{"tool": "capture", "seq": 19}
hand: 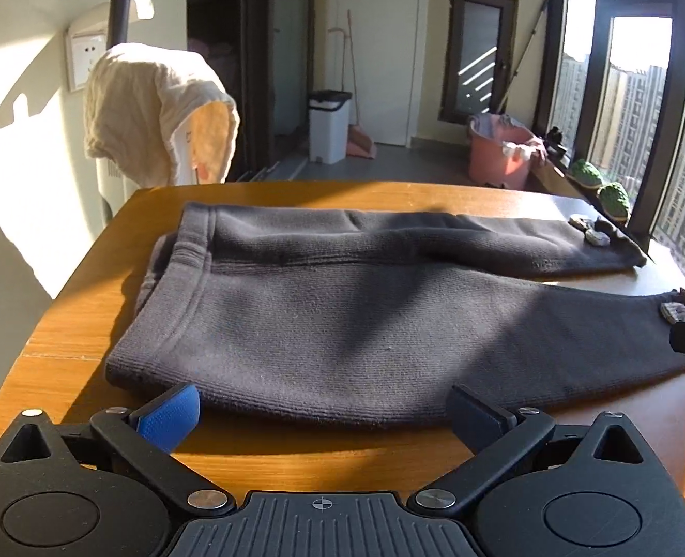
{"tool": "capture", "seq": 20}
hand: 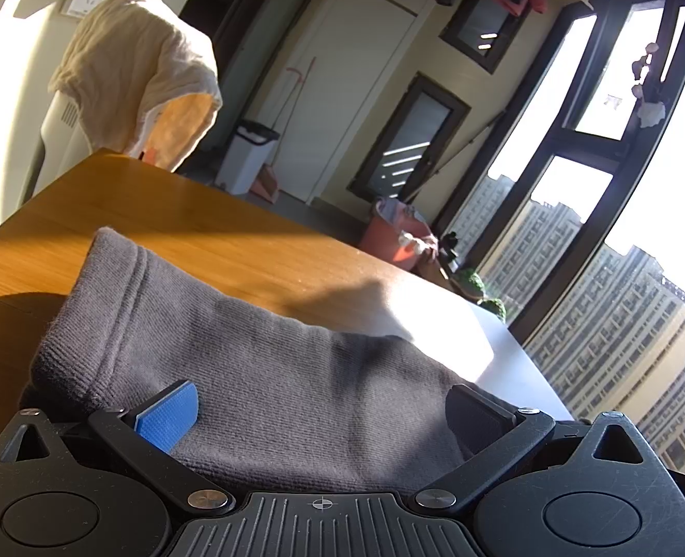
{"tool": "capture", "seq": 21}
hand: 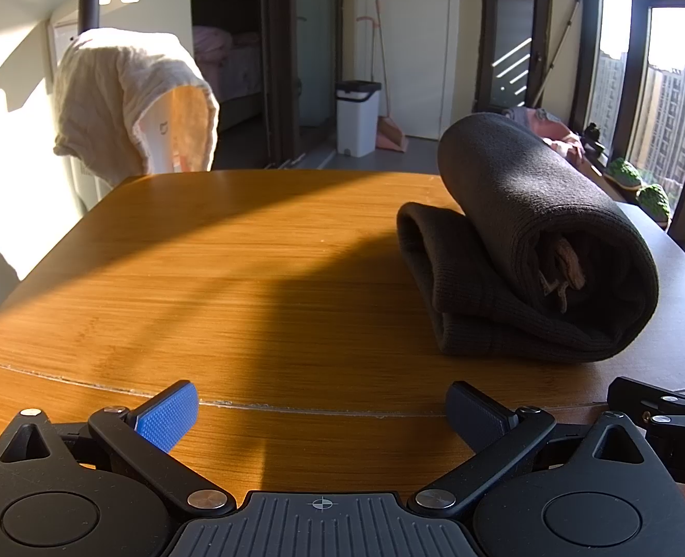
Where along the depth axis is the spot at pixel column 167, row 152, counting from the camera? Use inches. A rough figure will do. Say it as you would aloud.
sixteen inches
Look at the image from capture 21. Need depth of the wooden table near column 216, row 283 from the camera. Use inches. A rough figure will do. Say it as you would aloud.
nine inches
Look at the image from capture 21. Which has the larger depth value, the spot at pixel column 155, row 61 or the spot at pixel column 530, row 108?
the spot at pixel column 530, row 108
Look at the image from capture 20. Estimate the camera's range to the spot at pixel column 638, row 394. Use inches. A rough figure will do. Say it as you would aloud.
thirty-seven inches
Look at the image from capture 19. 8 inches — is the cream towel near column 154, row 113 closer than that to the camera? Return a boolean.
false
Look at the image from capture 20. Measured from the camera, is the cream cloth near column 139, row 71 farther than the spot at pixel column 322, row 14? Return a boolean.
false
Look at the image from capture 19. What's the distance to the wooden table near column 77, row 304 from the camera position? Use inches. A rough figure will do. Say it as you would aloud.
nine inches
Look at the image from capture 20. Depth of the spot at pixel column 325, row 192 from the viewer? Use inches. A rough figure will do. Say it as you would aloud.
one hundred three inches
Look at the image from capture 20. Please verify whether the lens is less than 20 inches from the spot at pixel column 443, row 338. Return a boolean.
true
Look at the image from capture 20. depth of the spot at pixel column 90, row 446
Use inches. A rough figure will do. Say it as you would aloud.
three inches
